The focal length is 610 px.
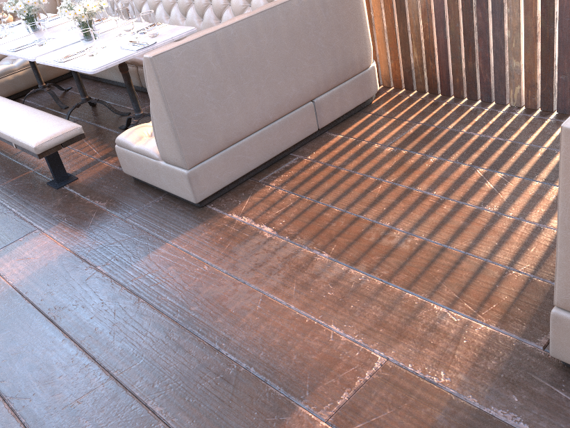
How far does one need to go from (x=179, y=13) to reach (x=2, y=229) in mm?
2475

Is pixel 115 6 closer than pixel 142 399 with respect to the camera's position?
No

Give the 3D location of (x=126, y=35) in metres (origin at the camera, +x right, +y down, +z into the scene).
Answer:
(-1.08, -1.21, 4.14)

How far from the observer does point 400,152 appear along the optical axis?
339 cm

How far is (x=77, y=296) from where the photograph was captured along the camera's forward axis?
9.30 feet

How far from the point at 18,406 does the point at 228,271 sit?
962mm

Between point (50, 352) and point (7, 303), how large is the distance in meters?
0.51

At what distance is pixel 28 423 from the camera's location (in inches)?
87.9

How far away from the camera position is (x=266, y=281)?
8.68ft

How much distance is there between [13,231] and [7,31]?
240 cm

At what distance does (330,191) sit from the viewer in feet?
10.4

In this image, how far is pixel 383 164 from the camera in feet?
10.9

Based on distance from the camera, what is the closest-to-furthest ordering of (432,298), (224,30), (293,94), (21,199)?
(432,298) < (224,30) < (293,94) < (21,199)

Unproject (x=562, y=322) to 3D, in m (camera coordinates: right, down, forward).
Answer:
(0.83, 0.32, 1.82)

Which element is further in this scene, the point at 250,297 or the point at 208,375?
the point at 250,297

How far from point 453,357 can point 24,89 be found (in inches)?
199

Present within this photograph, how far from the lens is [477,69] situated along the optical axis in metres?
3.66

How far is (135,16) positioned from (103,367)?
93.8 inches

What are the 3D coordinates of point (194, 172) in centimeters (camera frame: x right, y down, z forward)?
(-47, -21, 317)

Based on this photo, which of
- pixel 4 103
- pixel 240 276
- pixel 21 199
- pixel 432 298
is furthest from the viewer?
pixel 4 103

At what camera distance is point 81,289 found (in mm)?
2877

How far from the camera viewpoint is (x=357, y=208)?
2.98 meters

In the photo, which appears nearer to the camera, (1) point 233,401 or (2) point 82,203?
(1) point 233,401
